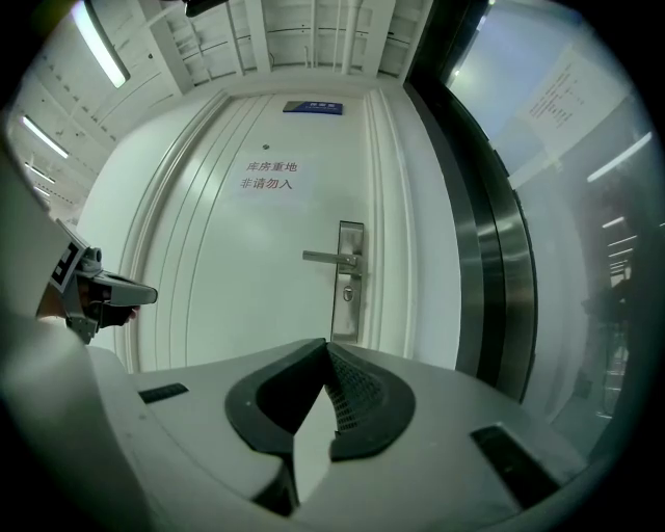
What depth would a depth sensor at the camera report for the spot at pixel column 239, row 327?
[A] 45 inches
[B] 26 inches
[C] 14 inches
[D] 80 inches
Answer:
C
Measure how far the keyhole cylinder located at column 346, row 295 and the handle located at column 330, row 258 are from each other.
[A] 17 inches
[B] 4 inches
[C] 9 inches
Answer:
B
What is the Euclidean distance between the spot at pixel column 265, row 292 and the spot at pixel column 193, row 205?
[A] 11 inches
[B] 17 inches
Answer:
B
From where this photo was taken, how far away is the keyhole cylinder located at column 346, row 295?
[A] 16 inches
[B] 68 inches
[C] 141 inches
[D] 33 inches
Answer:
A
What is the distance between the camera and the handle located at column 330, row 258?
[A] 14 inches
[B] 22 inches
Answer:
A
